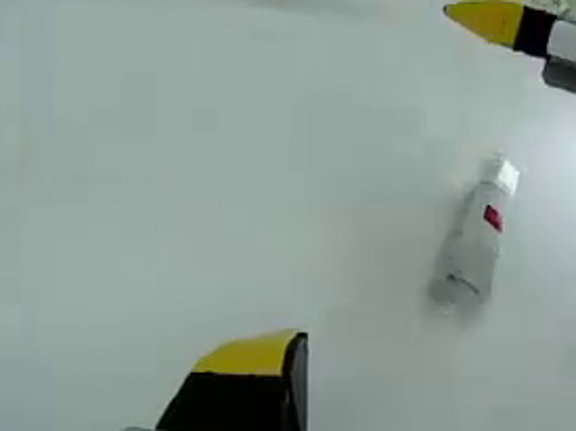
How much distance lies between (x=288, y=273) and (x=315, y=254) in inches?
0.72

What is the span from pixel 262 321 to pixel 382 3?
0.344 m

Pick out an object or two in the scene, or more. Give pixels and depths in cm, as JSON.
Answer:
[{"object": "small bottle", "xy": [472, 233], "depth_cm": 21.2}]

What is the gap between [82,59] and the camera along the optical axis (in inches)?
8.03

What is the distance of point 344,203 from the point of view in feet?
0.746

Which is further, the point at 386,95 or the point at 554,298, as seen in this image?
the point at 386,95

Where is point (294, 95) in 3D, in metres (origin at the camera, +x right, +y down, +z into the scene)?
(0.002, -0.071, 0.259)

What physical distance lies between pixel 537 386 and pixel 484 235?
0.299ft

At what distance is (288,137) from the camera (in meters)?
0.238

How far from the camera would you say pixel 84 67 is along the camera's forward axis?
0.202m

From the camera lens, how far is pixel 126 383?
0.141 meters

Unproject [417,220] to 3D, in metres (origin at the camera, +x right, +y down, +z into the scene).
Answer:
(0.073, 0.004, 0.242)

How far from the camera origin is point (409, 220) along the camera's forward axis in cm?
23.9

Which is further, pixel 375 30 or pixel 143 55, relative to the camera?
pixel 375 30

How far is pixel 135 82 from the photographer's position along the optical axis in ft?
0.696

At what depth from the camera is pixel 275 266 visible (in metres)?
0.192

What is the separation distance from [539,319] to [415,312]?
0.302 feet

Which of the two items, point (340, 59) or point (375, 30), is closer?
point (340, 59)
